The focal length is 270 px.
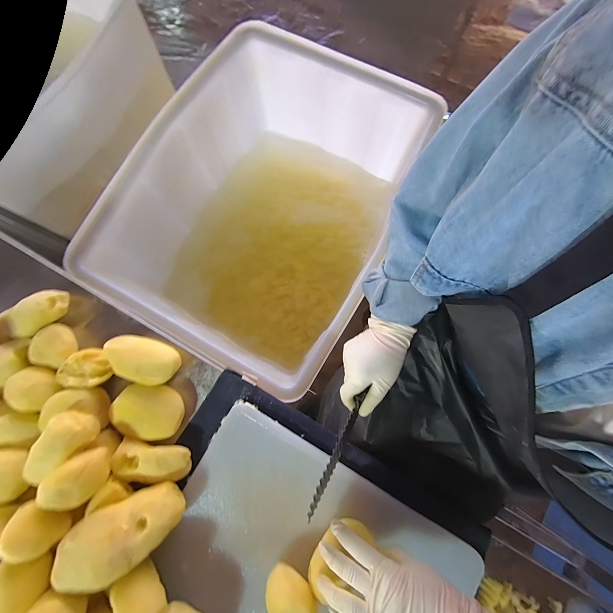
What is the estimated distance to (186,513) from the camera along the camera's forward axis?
37.5 cm

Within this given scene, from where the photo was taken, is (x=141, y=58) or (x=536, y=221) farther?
(x=141, y=58)

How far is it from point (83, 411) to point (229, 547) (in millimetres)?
269

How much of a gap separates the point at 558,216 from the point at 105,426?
0.528 meters

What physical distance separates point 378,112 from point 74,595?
111.9 cm

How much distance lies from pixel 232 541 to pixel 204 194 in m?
0.965

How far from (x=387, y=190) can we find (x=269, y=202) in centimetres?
43.2

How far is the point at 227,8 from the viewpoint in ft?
5.385

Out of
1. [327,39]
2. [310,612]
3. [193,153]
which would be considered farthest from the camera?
[327,39]

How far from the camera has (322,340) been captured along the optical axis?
601mm

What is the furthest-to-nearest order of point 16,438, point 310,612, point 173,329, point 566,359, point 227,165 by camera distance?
point 227,165 → point 173,329 → point 16,438 → point 310,612 → point 566,359

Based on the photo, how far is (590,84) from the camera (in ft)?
0.395

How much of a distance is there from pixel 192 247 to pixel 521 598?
3.710 feet

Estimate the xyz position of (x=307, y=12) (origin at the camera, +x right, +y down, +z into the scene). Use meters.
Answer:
(0.004, -1.783, 1.647)

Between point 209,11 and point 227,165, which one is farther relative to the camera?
point 209,11

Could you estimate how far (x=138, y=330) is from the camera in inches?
16.95

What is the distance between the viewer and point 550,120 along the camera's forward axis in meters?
0.136

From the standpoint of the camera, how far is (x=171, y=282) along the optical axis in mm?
976

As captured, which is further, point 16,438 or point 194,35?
point 194,35

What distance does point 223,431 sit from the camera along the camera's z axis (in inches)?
15.55

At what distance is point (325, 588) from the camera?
30.2cm

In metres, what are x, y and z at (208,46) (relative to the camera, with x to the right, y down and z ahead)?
(-0.618, -1.631, 1.709)

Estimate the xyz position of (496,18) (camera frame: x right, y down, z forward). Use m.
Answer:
(1.108, -1.681, 1.587)
